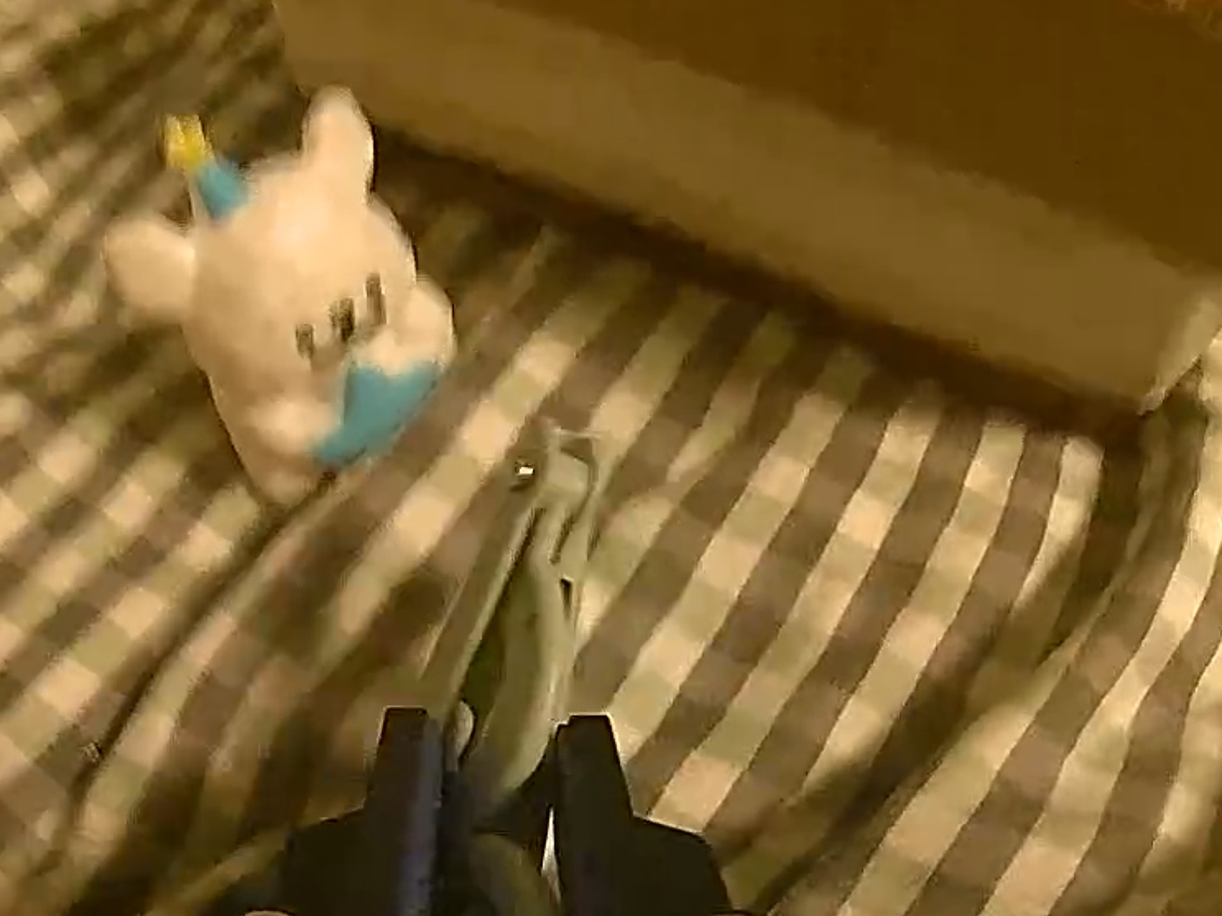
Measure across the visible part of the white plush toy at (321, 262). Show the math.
Real size ≈ 4.4 cm
Edge pixels: (180, 334), (399, 224)
Size in pixels = √((399 - 180)² + (334 - 224)²) = 245 px
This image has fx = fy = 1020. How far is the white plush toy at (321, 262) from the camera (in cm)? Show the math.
Distance from the camera = focal length × real size / size in pixels = 1020 × 4.4 / 245 = 18.3 cm
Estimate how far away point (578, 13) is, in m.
0.170
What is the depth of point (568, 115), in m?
0.194
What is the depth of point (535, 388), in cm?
20.0
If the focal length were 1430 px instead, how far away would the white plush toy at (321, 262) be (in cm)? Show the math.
Distance from the camera = focal length × real size / size in pixels = 1430 × 4.4 / 245 = 25.7 cm
